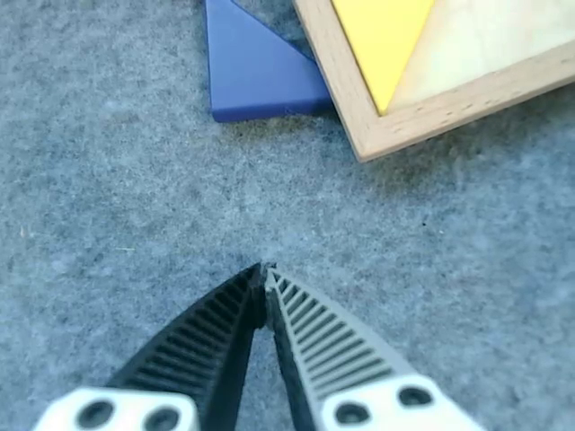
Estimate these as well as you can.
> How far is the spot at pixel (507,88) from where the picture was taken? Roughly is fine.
Its depth is about 115 mm.
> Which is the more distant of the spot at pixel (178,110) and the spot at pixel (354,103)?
The spot at pixel (178,110) lies farther out.
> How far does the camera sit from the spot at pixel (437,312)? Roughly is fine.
That's 124 mm.
